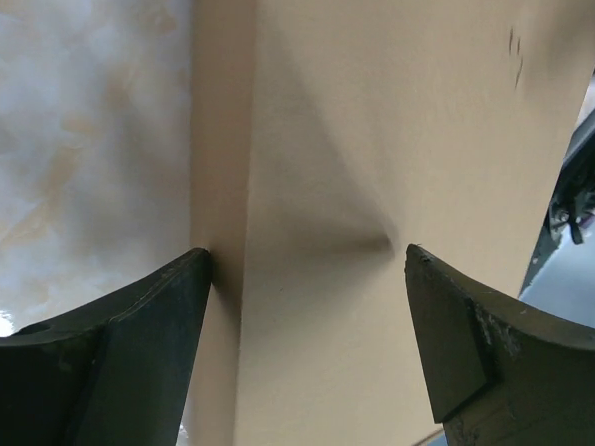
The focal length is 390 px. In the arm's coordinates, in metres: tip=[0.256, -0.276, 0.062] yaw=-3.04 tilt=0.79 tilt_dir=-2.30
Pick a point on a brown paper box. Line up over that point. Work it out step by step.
Brown paper box: pixel (386, 108)
Spot straight below the gripper: (306, 256)
Error right in the image ≈ 0.025 m
Error up in the image ≈ 0.055 m
Image right, in the arm's axes = (cos(yaw), sin(yaw)) = (cos(-3.04), sin(-3.04)) = (-0.995, -0.101)
Image up, in the arm's axes = (-sin(yaw), cos(yaw)) = (0.101, -0.995)
Move = error right · image right + error up · image up = 0.025 · (-0.995, -0.101) + 0.055 · (0.101, -0.995) = (-0.019, -0.057) m
Target = tip + move = (0.256, -0.276) + (-0.019, -0.057) = (0.237, -0.333) m
Distance to move = √((-0.019)² + (-0.057)²) = 0.060 m
Lined up to begin with (within 0.02 m)? 0.060 ≥ 0.02, so no
